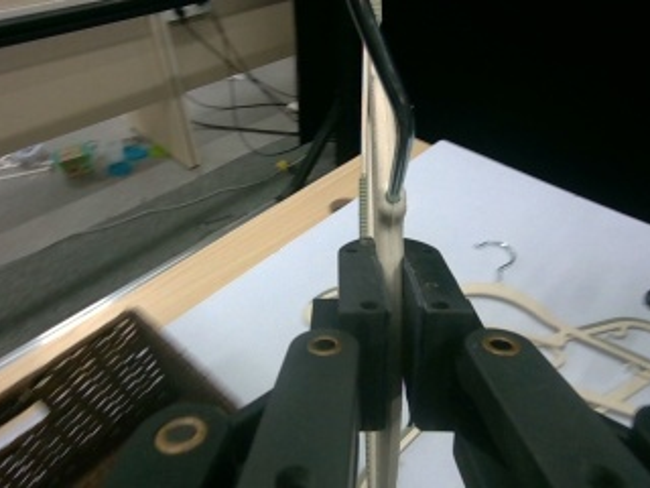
- Quick one: depth of pixel (326,25)?
(A) 1.38 metres
(B) 0.66 metres
(C) 2.90 metres
- (A)
- Pixel (128,249) — depth?
(A) 1.51 metres
(B) 2.25 metres
- (A)
- Quick one: how much further out is pixel (289,145) than pixel (303,242)?
(A) 1.35 metres
(B) 0.71 metres
- (A)
- what is the distance from camera to pixel (70,31) minus the distance to pixel (380,362)
(A) 0.25 metres
(B) 0.84 metres
(C) 0.14 metres
(D) 0.46 metres
- (B)
- Depth of pixel (269,57) from the viewer?
(A) 2.57 metres
(B) 3.72 metres
(C) 1.78 metres
(D) 5.38 metres
- (C)
